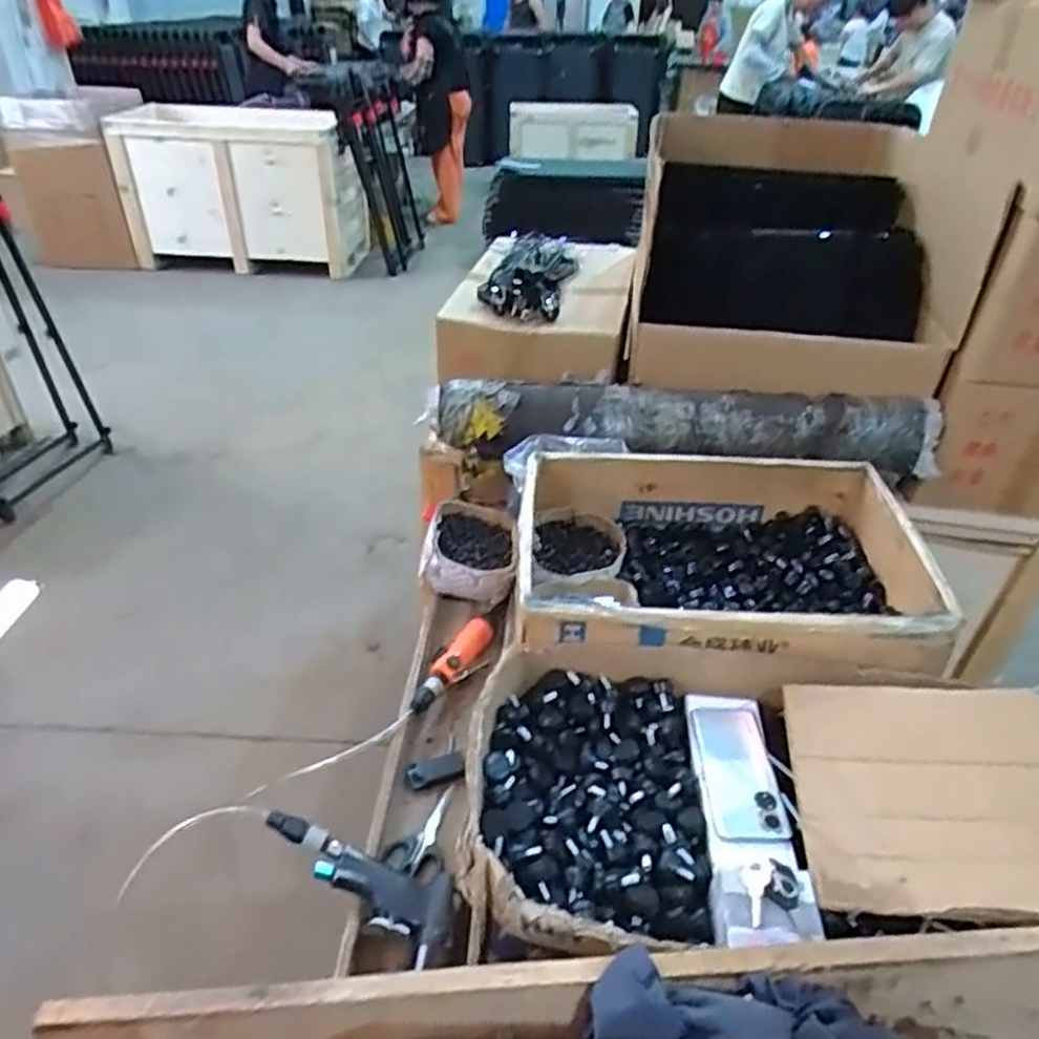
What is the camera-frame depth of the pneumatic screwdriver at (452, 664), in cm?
102.7
